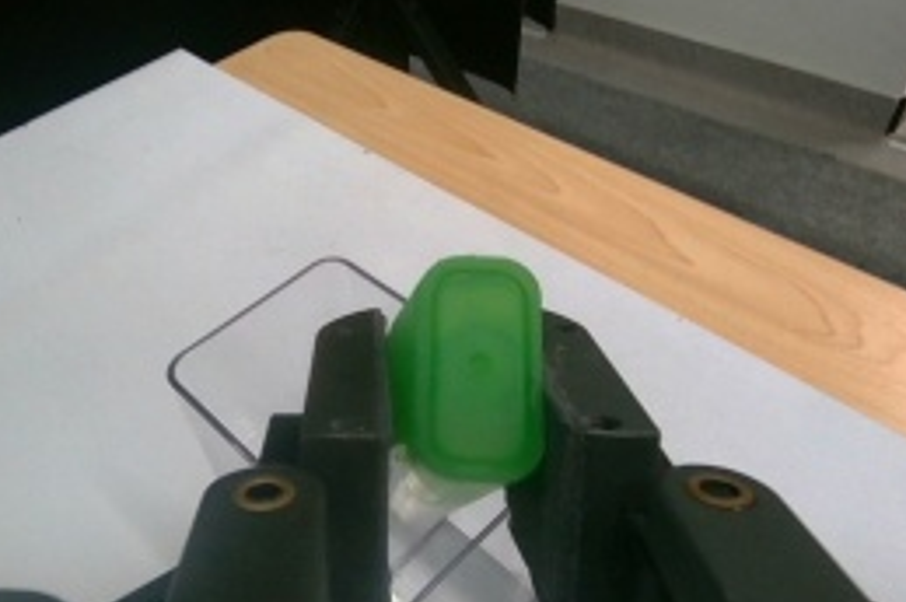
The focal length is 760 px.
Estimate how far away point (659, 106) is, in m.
1.760
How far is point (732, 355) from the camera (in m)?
0.318
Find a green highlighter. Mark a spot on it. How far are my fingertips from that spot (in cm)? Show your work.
Where the fingertips would meet: pixel (436, 387), depth ≈ 11.2 cm
Green highlighter: pixel (466, 327), depth ≈ 9.1 cm
Forward = object depth − fingertip depth = 9.1 − 11.2 = -2.1 cm
Right of the fingertips ≈ 0.2 cm
Down from the fingertips ≈ -0.9 cm
Straight-line distance = √(forward² + right² + down²) = √((-2.1)² + 0.2² + (-0.9)²) = 2.3 cm
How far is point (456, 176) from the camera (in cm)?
45.1
